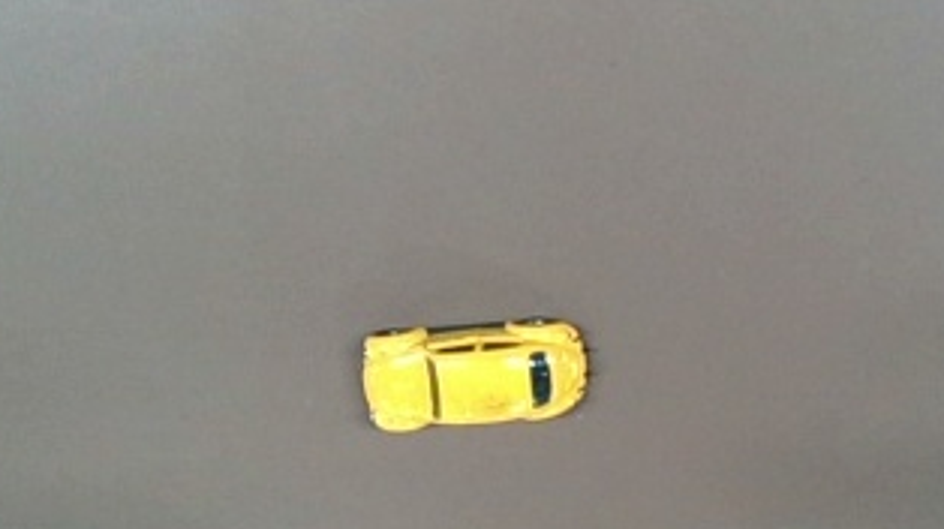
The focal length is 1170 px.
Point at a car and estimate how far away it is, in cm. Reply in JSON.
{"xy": [515, 368], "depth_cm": 53.3}
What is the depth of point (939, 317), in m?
0.552
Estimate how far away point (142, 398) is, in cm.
57.5
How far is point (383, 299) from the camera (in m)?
0.563
